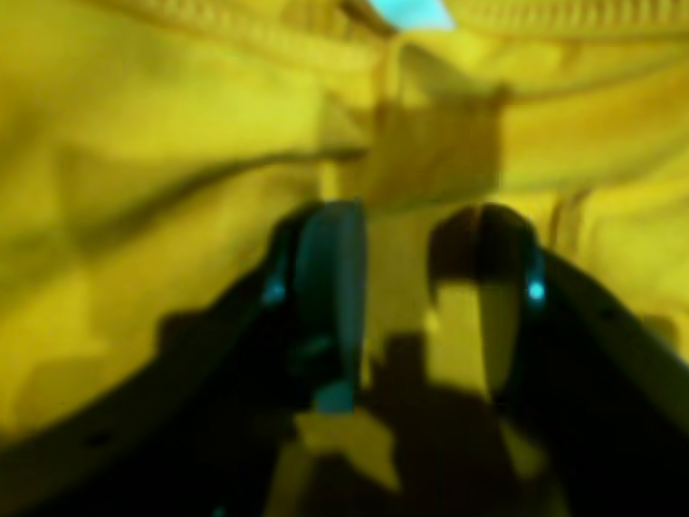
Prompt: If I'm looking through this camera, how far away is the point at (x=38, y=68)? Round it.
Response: It's roughly 10 cm from the lens.

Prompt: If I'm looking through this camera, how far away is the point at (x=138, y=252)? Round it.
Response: It's roughly 10 cm from the lens.

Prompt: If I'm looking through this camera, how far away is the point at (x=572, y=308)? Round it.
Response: It's roughly 8 cm from the lens.

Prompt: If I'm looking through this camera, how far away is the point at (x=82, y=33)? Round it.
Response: It's roughly 10 cm from the lens.

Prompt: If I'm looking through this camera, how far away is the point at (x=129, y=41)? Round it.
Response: It's roughly 10 cm from the lens.

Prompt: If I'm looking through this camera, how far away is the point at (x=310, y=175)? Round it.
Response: It's roughly 10 cm from the lens.

